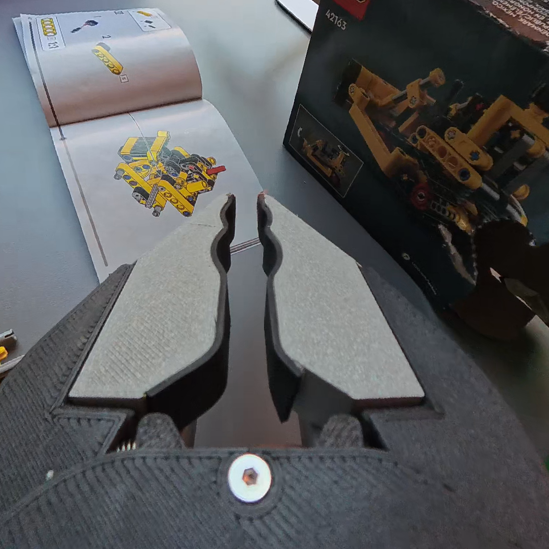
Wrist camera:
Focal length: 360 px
**Depth order question: does the open instruction booklet near (121, 100) come after the point at (512, 71) going away from the camera? Yes or no?**
Yes

**In three-dimensional space, how far apart are the point at (88, 28) and the point at (13, 240)? Answer in a sentence.**
I get 16.3 cm.

**Distance between the point at (127, 245) and the open instruction booklet near (121, 100) please
Answer in a sentence.**
I'd say 10.4 cm.

**How far into the scene is the point at (222, 389), counting from the camera? Tell me briefly.**
Around 8.0 cm.

**Tell me how far it is between the point at (342, 362) and the point at (222, 389). Answer in a sentence.**
They're about 2.6 cm apart.

**The point at (13, 240) further away than the point at (478, 346)? Yes or no?**
No

